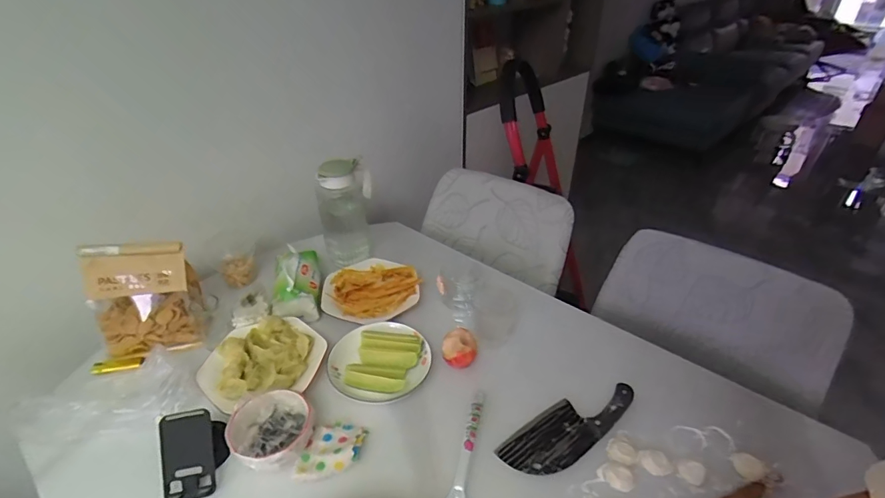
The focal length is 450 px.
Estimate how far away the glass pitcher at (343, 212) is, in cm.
100.5
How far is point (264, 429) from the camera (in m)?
0.634
